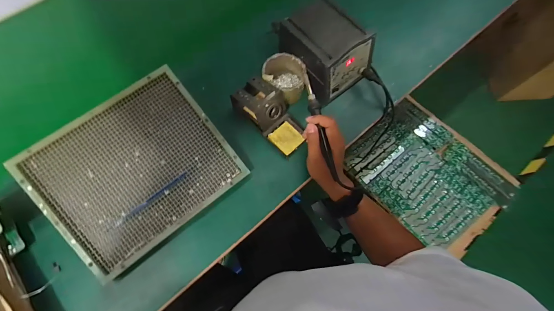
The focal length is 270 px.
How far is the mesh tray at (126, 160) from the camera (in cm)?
46.3
